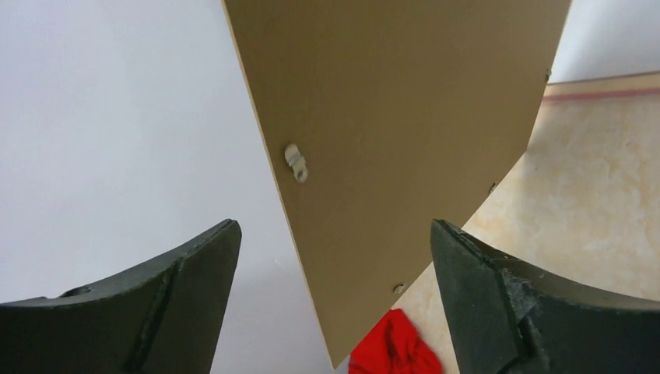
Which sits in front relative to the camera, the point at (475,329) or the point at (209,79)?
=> the point at (475,329)
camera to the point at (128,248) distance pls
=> ~58.3 centimeters
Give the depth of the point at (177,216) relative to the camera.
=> ~60.8 centimeters
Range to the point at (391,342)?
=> ~62.9 centimeters
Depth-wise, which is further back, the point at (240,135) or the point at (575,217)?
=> the point at (240,135)
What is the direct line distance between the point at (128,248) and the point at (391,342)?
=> ~50.4 centimeters
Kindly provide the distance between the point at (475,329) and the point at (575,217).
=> ~39.0 centimeters
